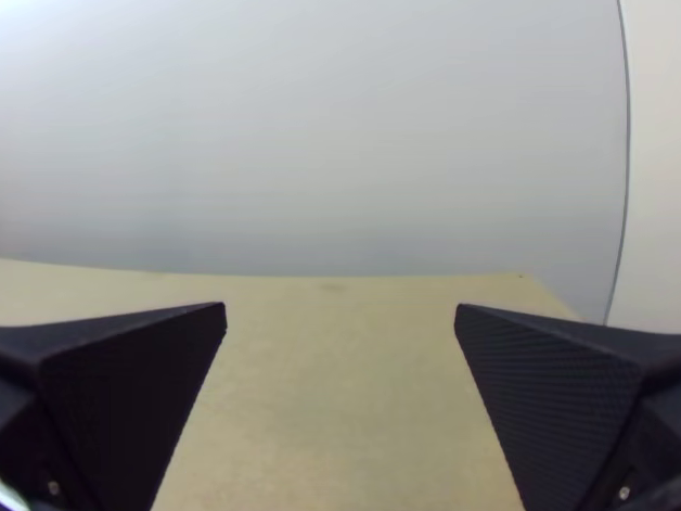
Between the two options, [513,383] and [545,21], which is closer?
[513,383]

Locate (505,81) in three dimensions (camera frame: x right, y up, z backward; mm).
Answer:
(300, 307, -572)

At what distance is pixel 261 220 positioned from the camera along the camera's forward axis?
679 mm

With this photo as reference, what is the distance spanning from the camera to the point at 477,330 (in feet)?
0.313

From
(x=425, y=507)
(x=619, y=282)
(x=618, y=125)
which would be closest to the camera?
(x=425, y=507)

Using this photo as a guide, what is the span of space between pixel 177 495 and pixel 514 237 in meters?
0.671

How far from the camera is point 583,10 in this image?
50.5 centimetres

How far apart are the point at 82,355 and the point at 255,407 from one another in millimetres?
263

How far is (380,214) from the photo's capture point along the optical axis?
2.172 ft

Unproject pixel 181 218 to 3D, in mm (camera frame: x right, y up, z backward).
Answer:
(-314, 68, -688)

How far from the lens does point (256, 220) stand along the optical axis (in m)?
0.680

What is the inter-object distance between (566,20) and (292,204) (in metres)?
0.657

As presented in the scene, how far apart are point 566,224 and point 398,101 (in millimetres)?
413

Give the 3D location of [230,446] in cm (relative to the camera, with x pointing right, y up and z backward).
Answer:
(-8.0, -14.2, -24.1)

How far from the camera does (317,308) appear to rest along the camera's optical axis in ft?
1.519

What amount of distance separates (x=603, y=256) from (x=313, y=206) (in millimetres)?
624

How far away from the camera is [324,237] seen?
68.1 centimetres

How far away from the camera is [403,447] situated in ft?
0.788

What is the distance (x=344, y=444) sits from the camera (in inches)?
9.73

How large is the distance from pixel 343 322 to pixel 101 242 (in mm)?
623

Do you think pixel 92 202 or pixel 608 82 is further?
pixel 92 202

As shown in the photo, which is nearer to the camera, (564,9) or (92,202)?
(564,9)

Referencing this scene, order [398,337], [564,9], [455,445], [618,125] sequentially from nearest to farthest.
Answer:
1. [455,445]
2. [398,337]
3. [564,9]
4. [618,125]
